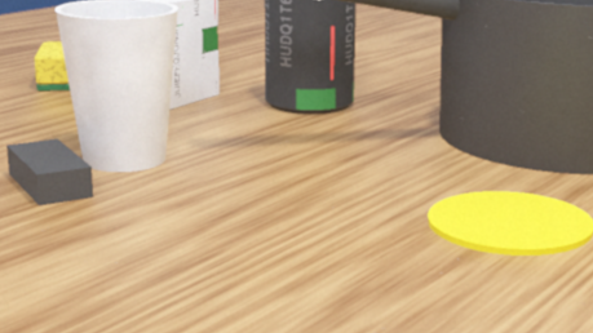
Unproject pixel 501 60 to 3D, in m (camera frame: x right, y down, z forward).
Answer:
(0.139, -0.072, 0.714)

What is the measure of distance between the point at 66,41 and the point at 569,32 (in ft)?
1.064

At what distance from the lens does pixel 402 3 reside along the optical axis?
0.730 m

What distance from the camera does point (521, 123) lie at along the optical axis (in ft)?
2.355

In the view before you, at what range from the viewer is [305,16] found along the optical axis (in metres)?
0.834

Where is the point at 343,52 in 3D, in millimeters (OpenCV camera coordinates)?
(37, -91, 853)

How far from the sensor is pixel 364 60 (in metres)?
1.068

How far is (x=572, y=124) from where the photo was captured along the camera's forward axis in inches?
27.71

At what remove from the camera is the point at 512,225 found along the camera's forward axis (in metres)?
0.609

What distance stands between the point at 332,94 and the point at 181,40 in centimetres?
12.9

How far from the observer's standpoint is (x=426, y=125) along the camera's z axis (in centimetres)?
83.1

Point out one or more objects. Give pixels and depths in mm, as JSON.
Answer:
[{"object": "pot", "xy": [543, 57], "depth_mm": 697}, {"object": "block", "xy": [49, 172], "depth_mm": 650}, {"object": "can", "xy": [309, 53], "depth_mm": 843}]

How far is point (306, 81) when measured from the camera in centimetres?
85.0
